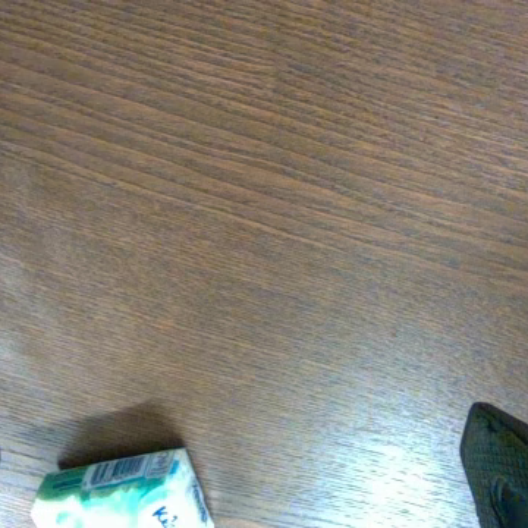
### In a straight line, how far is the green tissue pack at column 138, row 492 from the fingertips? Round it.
I estimate 0.14 meters.

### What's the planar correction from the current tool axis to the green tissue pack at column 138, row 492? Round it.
Move the gripper 0.04 meters left and 0.11 meters down.

